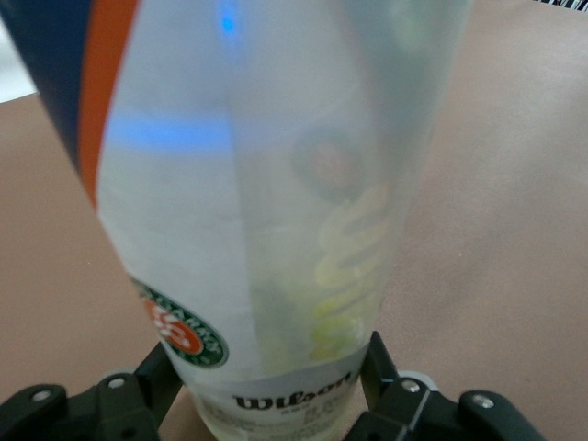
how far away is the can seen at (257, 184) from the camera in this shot 6.2 cm
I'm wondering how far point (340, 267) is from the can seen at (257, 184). 3.0 cm
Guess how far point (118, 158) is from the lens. 6.0 cm
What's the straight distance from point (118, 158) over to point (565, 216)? 36.4 cm
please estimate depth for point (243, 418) 11.6 cm
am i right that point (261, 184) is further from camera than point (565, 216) no
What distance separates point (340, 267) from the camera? 8.0 cm
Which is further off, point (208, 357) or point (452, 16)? point (208, 357)
